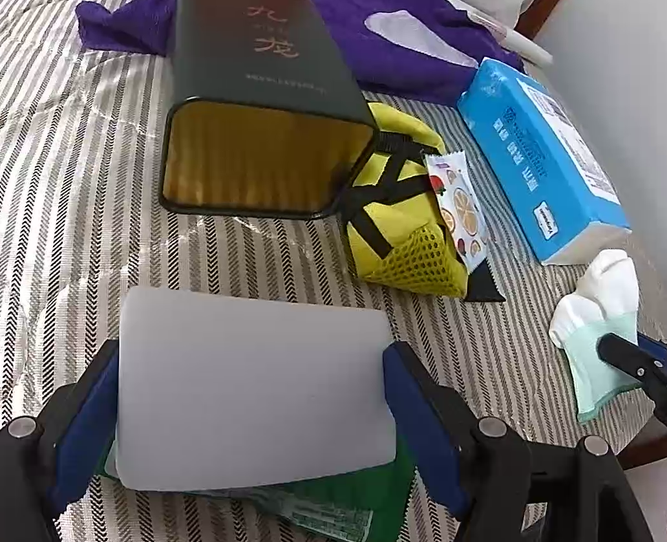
The depth of the white foam block at 257,389 is 10.0 cm.
In camera coordinates, the open dark tin at 264,104 has a depth of 12.0 cm.
In terms of distance to the camera, between the point at 4,515 and the point at 68,355 the larger belongs to the point at 68,355.
